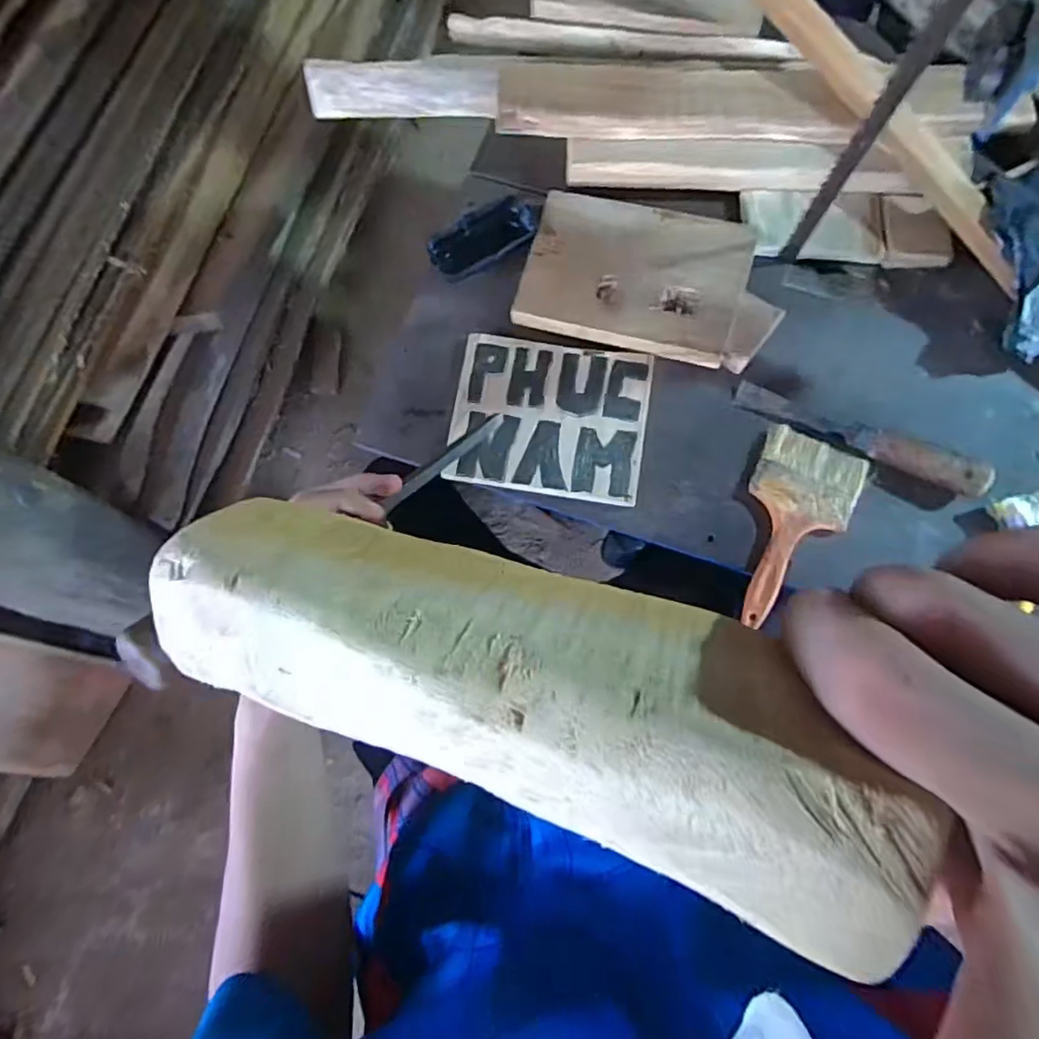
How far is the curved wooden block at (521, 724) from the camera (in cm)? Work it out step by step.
Edges: (176, 532), (937, 877)
Physical size across the view: about 18.8 cm
Size in pixels = sqrt((937 - 176)^2 + (877 - 532)^2) = 836 px
Focal length: about 600 px
Depth = focal length * physical size / size in pixels = 600 * 18.8 / 836 = 13.5 cm
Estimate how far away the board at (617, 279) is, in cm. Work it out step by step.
Edges: (529, 248), (744, 295)
Physical size across the view: about 21.4 cm
Size in pixels = sqrt((744 - 529)^2 + (295 - 248)^2) = 220 px
Depth = focal length * physical size / size in pixels = 600 * 21.4 / 220 = 58.4 cm
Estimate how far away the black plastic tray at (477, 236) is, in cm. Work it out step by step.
Edges: (430, 262), (542, 204)
Physical size across the view: about 12.6 cm
Size in pixels = sqrt((542 - 430)^2 + (262 - 204)^2) = 126 px
Depth = focal length * physical size / size in pixels = 600 * 12.6 / 126 = 60.0 cm
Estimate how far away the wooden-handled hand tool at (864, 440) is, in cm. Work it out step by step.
Edges: (736, 390), (991, 487)
Physical size across the view: about 24.8 cm
Size in pixels = sqrt((991 - 736)^2 + (487 - 390)^2) = 273 px
Depth = focal length * physical size / size in pixels = 600 * 24.8 / 273 = 54.5 cm
